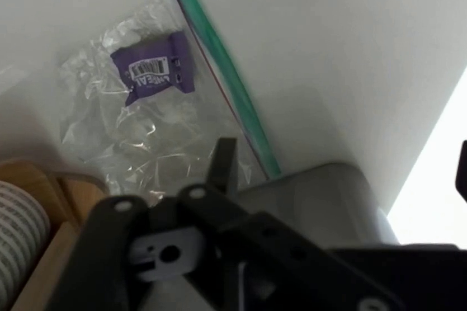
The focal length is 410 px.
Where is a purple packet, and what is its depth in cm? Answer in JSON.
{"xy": [155, 64], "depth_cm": 32.1}
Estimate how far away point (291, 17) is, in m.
0.337
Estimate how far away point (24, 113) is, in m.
0.352
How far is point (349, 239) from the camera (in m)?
0.298
